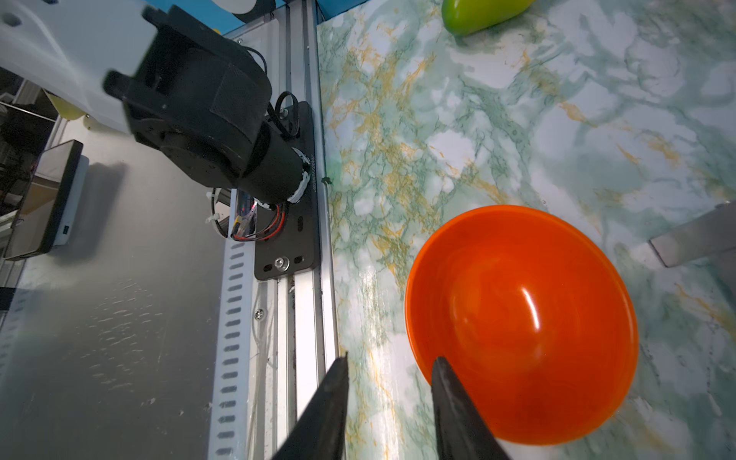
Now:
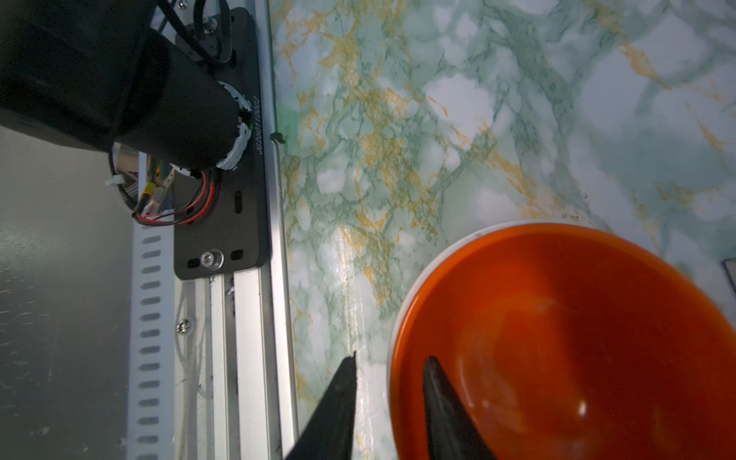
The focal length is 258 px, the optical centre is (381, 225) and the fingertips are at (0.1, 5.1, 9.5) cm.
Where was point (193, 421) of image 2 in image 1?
[263, 385]
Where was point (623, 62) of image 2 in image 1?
[561, 113]
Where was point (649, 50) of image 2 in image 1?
[578, 103]
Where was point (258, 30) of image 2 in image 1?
[314, 114]
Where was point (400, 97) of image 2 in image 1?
[410, 148]
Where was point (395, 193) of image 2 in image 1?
[409, 210]
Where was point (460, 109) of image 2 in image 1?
[452, 151]
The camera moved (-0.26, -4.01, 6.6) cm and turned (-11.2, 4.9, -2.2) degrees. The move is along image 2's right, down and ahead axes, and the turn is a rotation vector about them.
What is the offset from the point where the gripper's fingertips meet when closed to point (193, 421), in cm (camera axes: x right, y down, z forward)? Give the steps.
In image 1: (263, 385)
Lens distortion: small
With the camera's turn undone = (263, 385) rotated by (11.2, -4.9, 2.2) degrees = (243, 322)
Shift in y = 322 − 421 = -99 px
Pixels from centre = 322 − 225 = 97 px
Depth = (focal length × move down − pixels from centre × move ahead) ÷ shift = (258 × (-4.01) − 97 × 6.6) ÷ (-99) = (-1034.58 − 640.2) ÷ (-99) = -1674.78 ÷ (-99) = 16.9 cm
Right of the camera ≈ -12.4 cm
Down from the camera ≈ 12.0 cm
From the fingertips = (right, down, depth) − fingertips = (-12.4, 12.0, 16.9) − (0.1, 5.1, 9.5) = (-12.5, 6.9, 7.4) cm
Between the fingers? no
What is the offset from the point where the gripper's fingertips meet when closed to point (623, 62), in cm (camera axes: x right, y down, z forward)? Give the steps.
In image 1: (561, 113)
Lens distortion: small
With the camera's turn undone = (561, 113) rotated by (11.2, -4.9, 2.2) degrees = (552, 63)
Shift in x = 552 − 623 = -71 px
Pixels from centre = 552 − 381 = 171 px
Depth = (focal length × move right − pixels from centre × move ahead) ÷ shift = (258 × (-0.26) − 171 × 6.6) ÷ (-71) = (-67.08 − 1128.6) ÷ (-71) = -1195.68 ÷ (-71) = 16.8 cm
Right of the camera ≈ 15.8 cm
Down from the camera ≈ -9.9 cm
From the fingertips = (right, down, depth) − fingertips = (15.8, -9.9, 16.8) − (0.1, 5.1, 9.5) = (15.7, -15.0, 7.3) cm
Between the fingers? no
